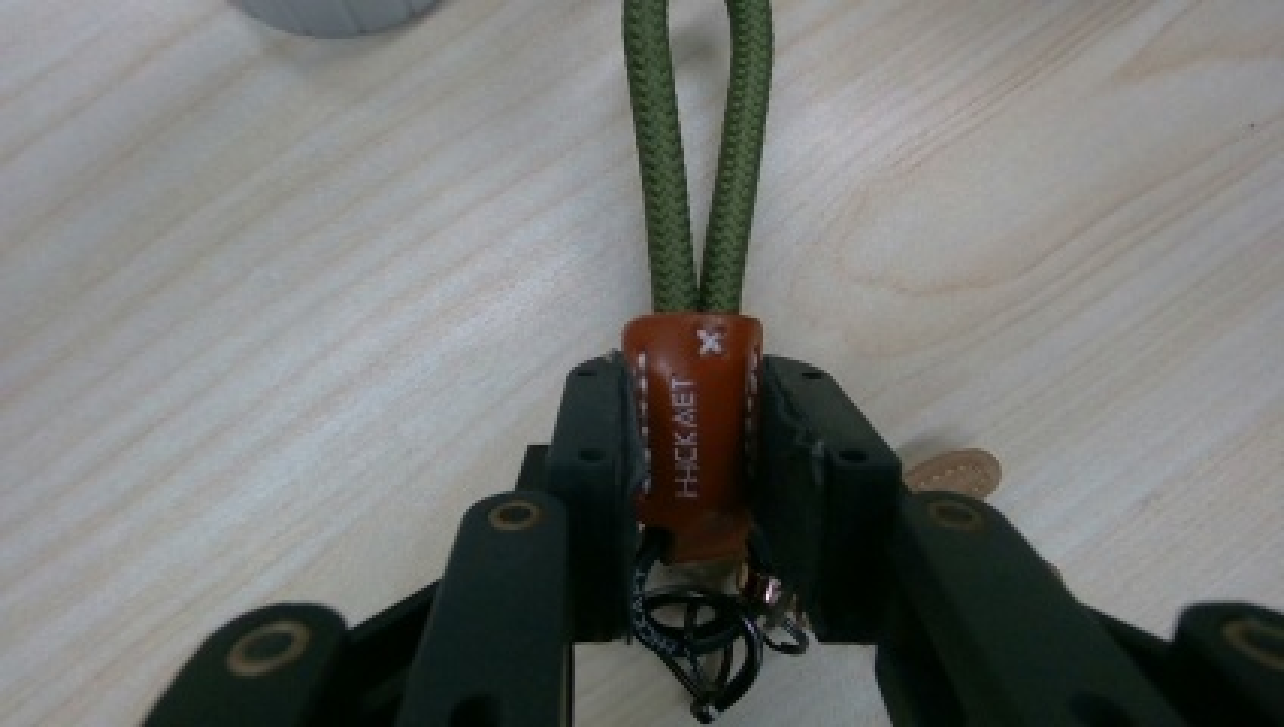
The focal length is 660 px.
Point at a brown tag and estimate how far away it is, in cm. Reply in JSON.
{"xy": [691, 352], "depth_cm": 8.7}
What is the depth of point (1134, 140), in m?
0.132
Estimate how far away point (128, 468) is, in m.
0.119
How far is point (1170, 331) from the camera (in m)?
0.130
